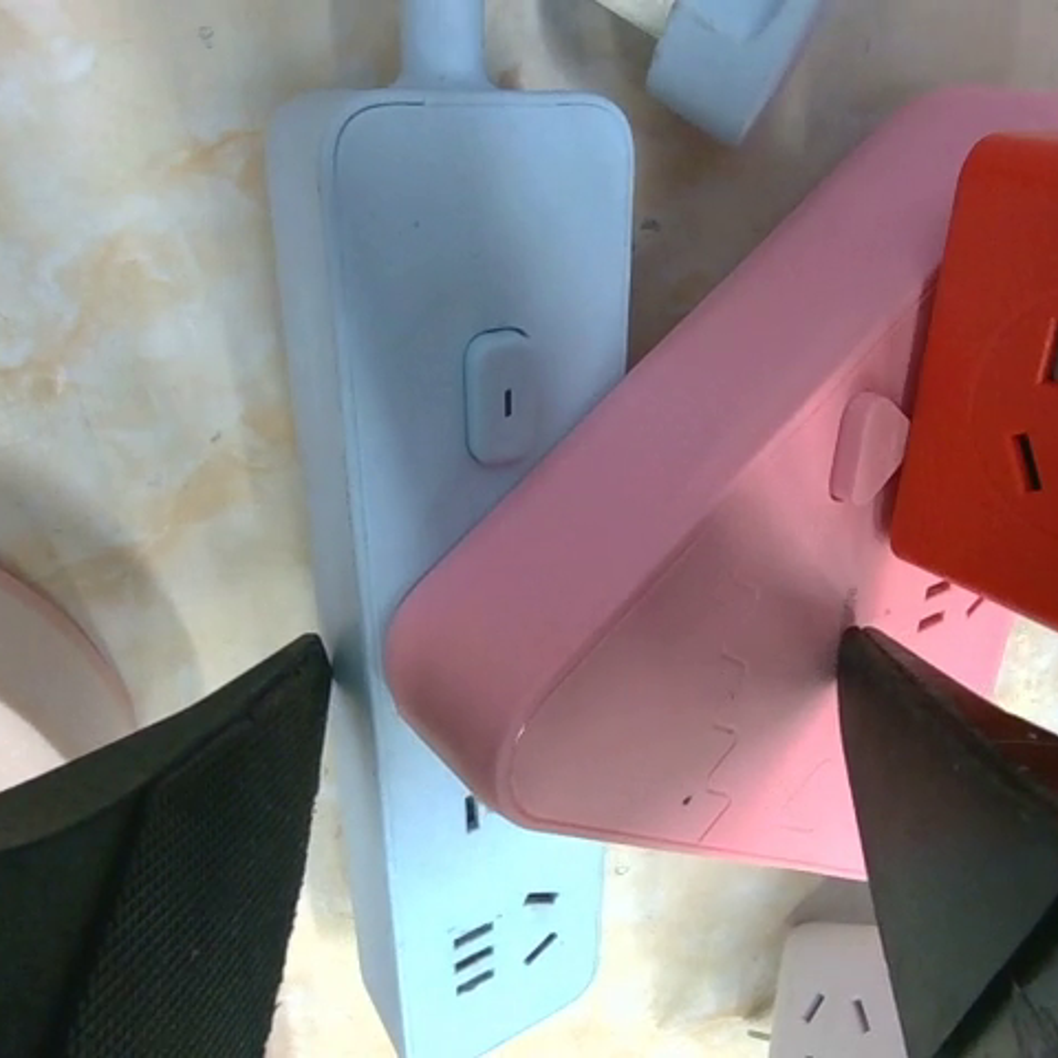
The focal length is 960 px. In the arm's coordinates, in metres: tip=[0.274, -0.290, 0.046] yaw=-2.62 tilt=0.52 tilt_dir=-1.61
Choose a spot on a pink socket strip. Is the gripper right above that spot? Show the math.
Pink socket strip: at (677, 640)
Spot straight below the gripper: (591, 652)
Offset right in the picture ~ 0.004 m
Offset up in the picture ~ 0.016 m
Picture right, in the arm's axes = (cos(yaw), sin(yaw)) = (cos(-2.62), sin(-2.62)) = (-0.867, -0.498)
Picture up, in the arm's axes = (-sin(yaw), cos(yaw)) = (0.498, -0.867)
Move = offset right * picture right + offset up * picture up = 0.004 * (-0.867, -0.498) + 0.016 * (0.498, -0.867) = (0.004, -0.016) m
New position = tip + move = (0.274, -0.290) + (0.004, -0.016) = (0.278, -0.306) m
Distance to move = sqrt(0.004**2 + (-0.016)**2) = 0.016 m
Lined up (within 0.02 m)? 0.016 < 0.02, so yes
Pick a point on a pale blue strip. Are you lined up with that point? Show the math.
Pale blue strip: at (457, 265)
Spot straight below the gripper: (591, 652)
Offset right in the picture ~ -0.018 m
Offset up in the picture ~ 0.060 m
Picture right, in the arm's axes = (cos(yaw), sin(yaw)) = (cos(-2.62), sin(-2.62)) = (-0.867, -0.498)
Picture up, in the arm's axes = (-sin(yaw), cos(yaw)) = (0.498, -0.867)
Move = offset right * picture right + offset up * picture up = -0.018 * (-0.867, -0.498) + 0.060 * (0.498, -0.867) = (0.045, -0.043) m
New position = tip + move = (0.274, -0.290) + (0.045, -0.043) = (0.319, -0.333) m
Distance to move = sqrt(0.045**2 + (-0.043)**2) = 0.062 m
Lined up (within 0.02 m)? 0.062 >= 0.02, so no
